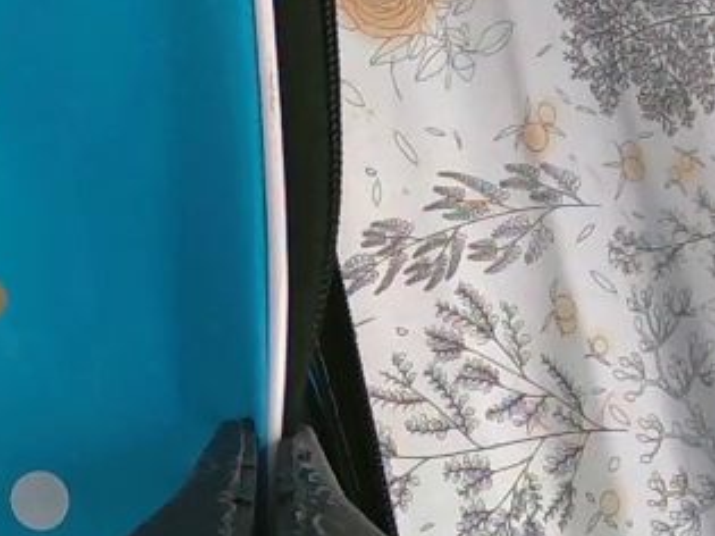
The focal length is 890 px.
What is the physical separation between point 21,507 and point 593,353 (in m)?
0.214

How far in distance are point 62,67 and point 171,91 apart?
28mm

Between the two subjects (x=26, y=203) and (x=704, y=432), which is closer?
(x=26, y=203)

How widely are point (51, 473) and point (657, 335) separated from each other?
24.3cm

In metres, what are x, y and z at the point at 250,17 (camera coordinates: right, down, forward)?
(-0.017, -0.039, 0.140)

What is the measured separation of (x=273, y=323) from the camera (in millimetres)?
134

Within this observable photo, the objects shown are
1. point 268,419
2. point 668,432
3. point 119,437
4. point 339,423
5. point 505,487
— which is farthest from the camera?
point 668,432

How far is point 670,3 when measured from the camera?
36.8 centimetres

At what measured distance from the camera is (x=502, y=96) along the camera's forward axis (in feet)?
1.026

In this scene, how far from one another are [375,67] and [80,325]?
15.7 centimetres

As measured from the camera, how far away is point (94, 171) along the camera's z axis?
0.159m

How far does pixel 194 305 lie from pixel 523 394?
0.175 metres

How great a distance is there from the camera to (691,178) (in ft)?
1.176

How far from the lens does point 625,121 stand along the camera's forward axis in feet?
1.127

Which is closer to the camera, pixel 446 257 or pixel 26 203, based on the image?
pixel 26 203

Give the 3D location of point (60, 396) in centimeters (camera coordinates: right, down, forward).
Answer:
(-5.6, 2.4, 16.0)

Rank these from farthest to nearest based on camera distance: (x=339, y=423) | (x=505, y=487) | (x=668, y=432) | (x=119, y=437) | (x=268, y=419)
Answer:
(x=668, y=432) > (x=505, y=487) > (x=339, y=423) > (x=119, y=437) > (x=268, y=419)

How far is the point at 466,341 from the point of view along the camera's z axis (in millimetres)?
288

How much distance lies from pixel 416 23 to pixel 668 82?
0.119 meters

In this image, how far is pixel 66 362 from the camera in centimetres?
16.0

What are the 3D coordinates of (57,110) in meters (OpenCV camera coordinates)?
(-0.056, -0.029, 0.163)

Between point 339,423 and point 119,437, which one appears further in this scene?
point 339,423

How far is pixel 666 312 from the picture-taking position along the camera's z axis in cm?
33.9
